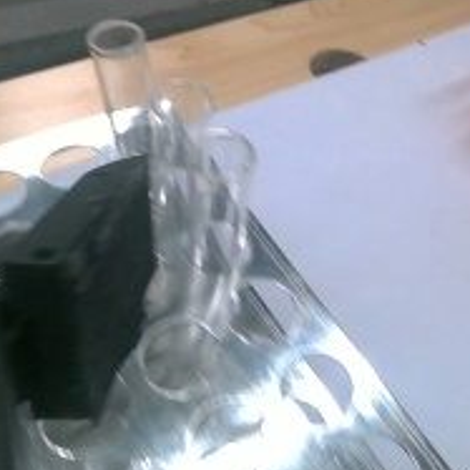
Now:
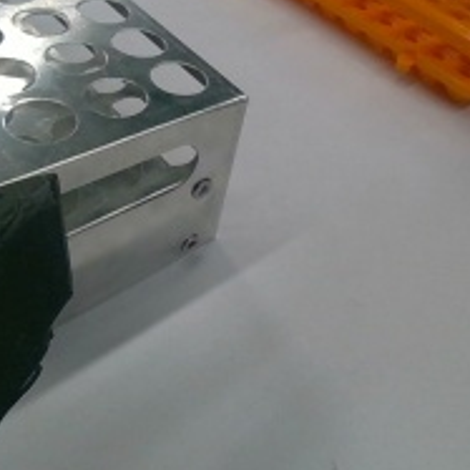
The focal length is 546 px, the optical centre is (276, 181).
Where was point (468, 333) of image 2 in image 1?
out of view
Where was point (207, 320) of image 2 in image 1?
out of view
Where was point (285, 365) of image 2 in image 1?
out of view
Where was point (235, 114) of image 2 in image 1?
out of view
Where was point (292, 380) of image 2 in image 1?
out of view
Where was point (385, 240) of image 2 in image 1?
out of view
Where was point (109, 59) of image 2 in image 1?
out of view
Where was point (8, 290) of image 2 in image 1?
on the gripper
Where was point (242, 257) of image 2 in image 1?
out of view
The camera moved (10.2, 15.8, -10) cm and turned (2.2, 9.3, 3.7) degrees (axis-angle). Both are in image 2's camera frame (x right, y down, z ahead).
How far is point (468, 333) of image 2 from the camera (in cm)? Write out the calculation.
In image 1: out of view, so can't triangulate
Depth ≈ 22.0 cm
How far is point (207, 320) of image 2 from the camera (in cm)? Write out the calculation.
In image 1: out of view, so can't triangulate
Depth ≈ 19.8 cm
